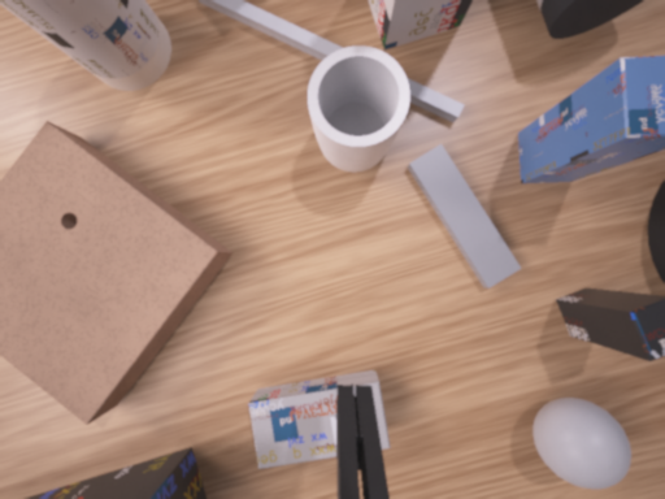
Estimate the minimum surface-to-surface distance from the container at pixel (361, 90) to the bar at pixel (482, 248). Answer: 0.015 meters
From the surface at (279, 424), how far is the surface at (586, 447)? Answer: 0.153 meters
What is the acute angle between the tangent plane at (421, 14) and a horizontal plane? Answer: 90 degrees
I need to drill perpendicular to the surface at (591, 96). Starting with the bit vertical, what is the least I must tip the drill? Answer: 90 degrees
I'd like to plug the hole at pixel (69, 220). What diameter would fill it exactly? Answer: 0.009 meters
